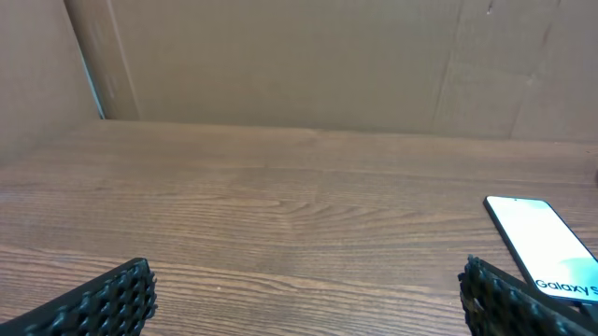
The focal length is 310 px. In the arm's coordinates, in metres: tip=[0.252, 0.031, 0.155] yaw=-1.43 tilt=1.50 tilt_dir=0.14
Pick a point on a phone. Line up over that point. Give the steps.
Phone: pixel (557, 264)
Where the gripper would land: below the picture
Offset right in the picture ≈ 0.261 m
Offset up in the picture ≈ 0.147 m
Picture right, in the arm's axes = (cos(yaw), sin(yaw)) = (cos(-1.43), sin(-1.43)) = (0.140, -0.990)
Picture up, in the arm's axes = (-sin(yaw), cos(yaw)) = (0.990, 0.140)
Move = offset right * picture right + offset up * picture up = 0.261 * (0.140, -0.990) + 0.147 * (0.990, 0.140) = (0.182, -0.238) m
Target = tip + move = (0.252, 0.031) + (0.182, -0.238) = (0.434, -0.207) m
Distance to move = sqrt(0.182^2 + (-0.238)^2) = 0.300 m
Lined up before the move (within 0.02 m)? 0.300 >= 0.02, so no
